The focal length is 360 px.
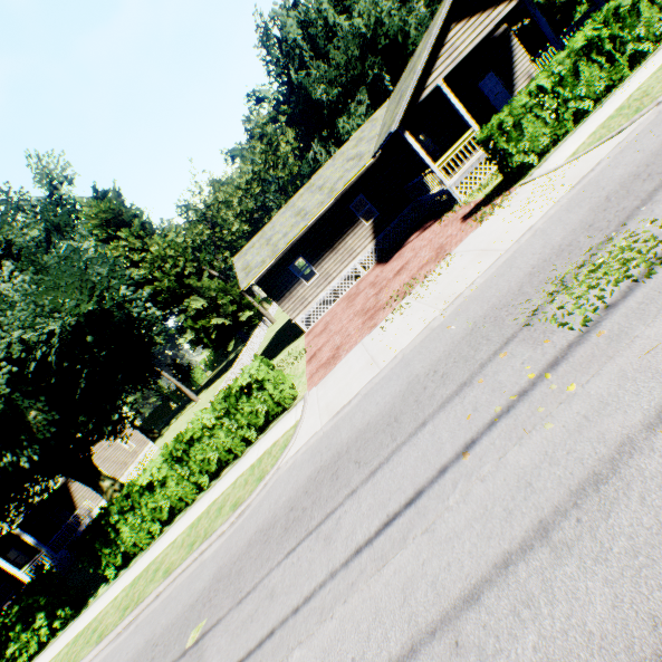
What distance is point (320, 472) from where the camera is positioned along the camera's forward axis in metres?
7.56

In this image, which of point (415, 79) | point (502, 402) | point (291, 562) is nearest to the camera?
point (502, 402)

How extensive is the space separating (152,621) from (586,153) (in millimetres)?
15813

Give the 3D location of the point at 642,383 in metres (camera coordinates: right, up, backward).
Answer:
(3.27, -0.55, -3.72)

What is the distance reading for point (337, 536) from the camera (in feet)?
18.6

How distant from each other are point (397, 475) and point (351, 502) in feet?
3.33

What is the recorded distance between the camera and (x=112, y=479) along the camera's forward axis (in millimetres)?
14742

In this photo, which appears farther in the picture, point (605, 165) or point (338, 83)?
point (338, 83)

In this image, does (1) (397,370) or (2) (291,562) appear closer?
(2) (291,562)

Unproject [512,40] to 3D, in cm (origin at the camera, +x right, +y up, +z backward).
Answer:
(1024, 1634, -1953)

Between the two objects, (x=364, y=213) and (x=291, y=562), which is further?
(x=364, y=213)

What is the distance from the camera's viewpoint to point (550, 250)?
23.1 feet

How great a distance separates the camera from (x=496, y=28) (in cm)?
1694

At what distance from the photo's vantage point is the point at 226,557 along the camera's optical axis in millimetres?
8094

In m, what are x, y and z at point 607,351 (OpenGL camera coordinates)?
(3.39, -0.24, -4.34)

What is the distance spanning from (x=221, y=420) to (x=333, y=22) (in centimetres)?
6134

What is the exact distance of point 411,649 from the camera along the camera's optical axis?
358 centimetres

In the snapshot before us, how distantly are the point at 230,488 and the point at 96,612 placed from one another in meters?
6.50

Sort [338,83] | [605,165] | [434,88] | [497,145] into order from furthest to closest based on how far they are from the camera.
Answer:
[338,83] → [434,88] → [497,145] → [605,165]

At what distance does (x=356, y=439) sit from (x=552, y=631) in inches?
187

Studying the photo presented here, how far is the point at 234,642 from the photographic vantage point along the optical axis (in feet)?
18.7

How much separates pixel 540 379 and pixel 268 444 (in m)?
8.53

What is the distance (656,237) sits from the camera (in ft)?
16.6
